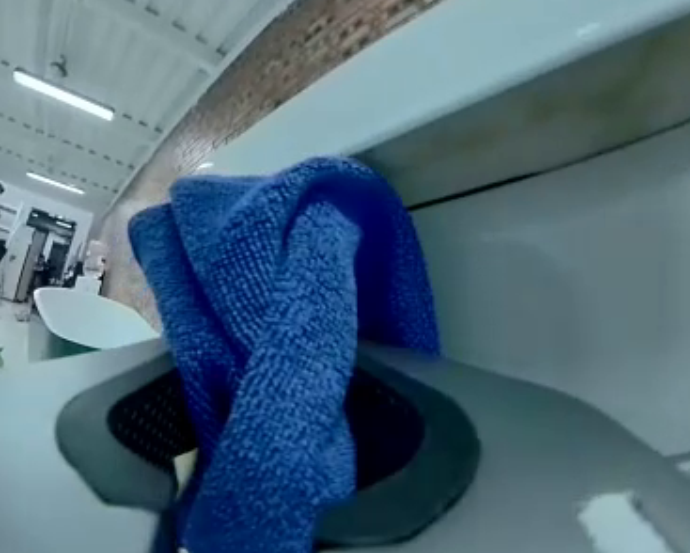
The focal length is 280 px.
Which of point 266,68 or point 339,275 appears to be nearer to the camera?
point 339,275

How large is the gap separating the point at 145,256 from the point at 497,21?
13.0 centimetres

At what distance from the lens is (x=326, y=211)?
0.269 ft

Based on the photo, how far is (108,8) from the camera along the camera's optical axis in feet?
3.362

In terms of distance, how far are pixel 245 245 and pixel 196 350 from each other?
3.0 cm

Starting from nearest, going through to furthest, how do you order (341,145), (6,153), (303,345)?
(303,345)
(341,145)
(6,153)

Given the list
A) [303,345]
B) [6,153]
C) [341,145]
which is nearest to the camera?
[303,345]

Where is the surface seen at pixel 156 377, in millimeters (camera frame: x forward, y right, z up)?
(62, -44, -28)

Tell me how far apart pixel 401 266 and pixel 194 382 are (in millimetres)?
74

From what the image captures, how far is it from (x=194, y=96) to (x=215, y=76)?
39.3cm

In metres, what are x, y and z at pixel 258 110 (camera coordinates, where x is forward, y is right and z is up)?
(1.162, -0.396, 0.796)

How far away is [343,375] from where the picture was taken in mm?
76

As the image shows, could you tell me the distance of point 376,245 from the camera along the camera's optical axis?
0.099m

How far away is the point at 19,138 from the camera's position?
202.8cm

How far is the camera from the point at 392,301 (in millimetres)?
104

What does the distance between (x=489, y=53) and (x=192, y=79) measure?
3000mm

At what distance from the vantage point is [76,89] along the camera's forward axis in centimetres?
176.0

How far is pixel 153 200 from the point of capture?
2.103 metres

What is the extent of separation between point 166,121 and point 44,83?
149.0 cm

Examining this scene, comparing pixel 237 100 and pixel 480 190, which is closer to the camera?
pixel 480 190

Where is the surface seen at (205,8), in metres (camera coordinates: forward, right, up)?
(1.352, -0.978, 2.021)

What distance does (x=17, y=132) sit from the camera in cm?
192.6

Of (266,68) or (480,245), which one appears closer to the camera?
(480,245)
